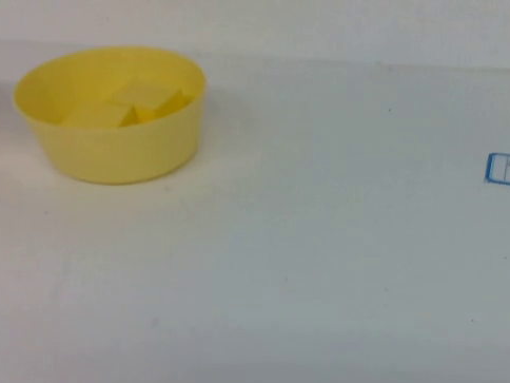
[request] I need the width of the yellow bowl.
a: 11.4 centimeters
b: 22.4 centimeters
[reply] a
